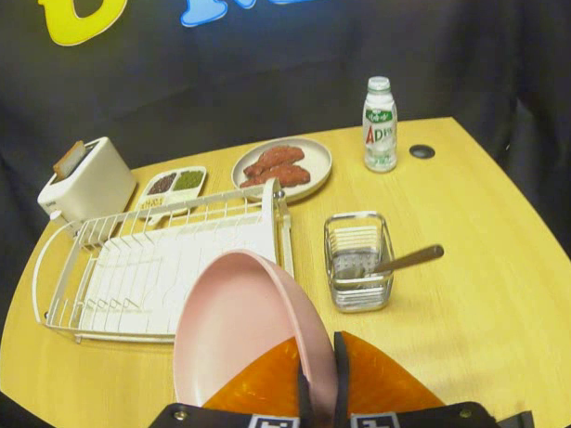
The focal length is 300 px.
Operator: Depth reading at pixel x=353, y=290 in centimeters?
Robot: 32.9 cm
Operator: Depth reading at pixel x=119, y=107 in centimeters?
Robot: 68.0 cm
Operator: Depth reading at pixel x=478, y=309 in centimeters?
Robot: 29.9 cm
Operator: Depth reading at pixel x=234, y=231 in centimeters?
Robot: 50.5 cm
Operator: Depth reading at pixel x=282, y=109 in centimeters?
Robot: 70.1 cm
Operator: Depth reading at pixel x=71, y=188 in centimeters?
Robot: 48.0 cm
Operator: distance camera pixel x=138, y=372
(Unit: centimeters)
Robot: 34.0 cm
